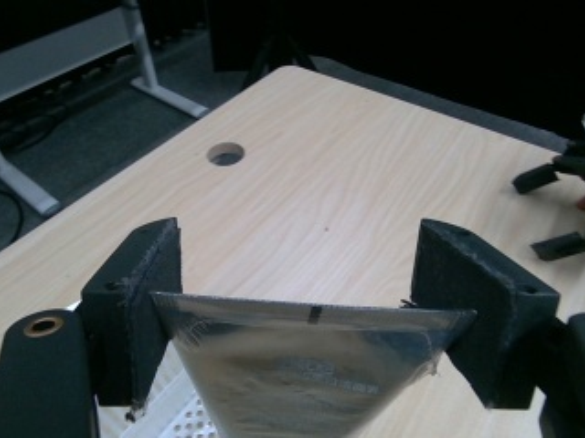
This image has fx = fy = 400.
nearer to lens (the point at (130, 103) / the silvery packet at (306, 364)) = the silvery packet at (306, 364)
shallower of the point at (377, 159) and the point at (547, 232) = the point at (547, 232)
the point at (571, 165) distance from viewpoint = 43.1cm
the point at (421, 161) observed depth = 51.4cm
distance camera to the point at (284, 176) = 49.2cm
measured depth of the point at (503, 219) = 45.1cm
